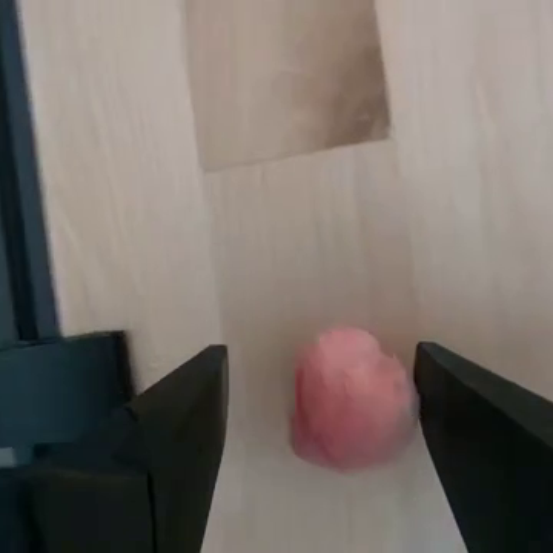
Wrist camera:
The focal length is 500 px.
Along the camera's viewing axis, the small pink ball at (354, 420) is 9.5 cm out.
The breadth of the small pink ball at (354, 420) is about 2.5 cm.
